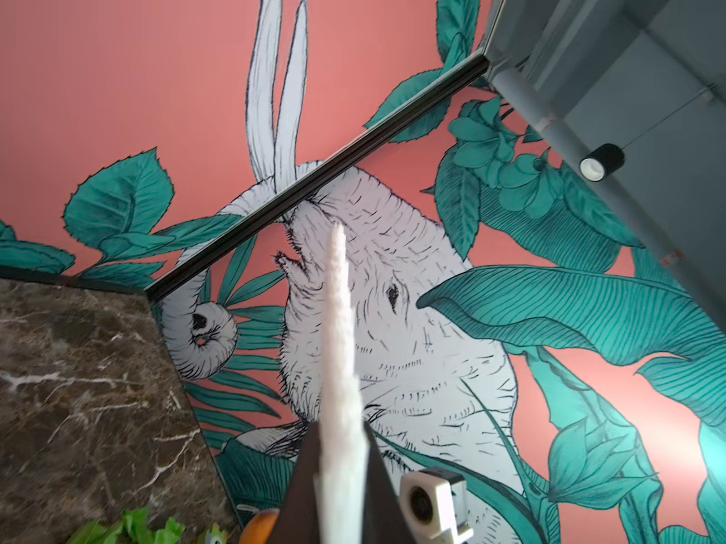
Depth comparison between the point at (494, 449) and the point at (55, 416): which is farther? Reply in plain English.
Of the point at (494, 449) and the point at (55, 416), the camera is farther from the point at (494, 449).
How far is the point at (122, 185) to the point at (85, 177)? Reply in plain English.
The direct distance between the point at (122, 185) and the point at (85, 177) works out to 49 mm.
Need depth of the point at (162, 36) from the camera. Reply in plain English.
Relative to the camera, the point at (162, 36) sits at a depth of 332 mm.
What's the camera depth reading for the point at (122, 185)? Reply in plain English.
From the lens, the point at (122, 185) is about 447 mm away.
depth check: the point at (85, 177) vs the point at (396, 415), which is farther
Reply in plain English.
Of the point at (85, 177) and the point at (396, 415), the one with the larger depth is the point at (396, 415).
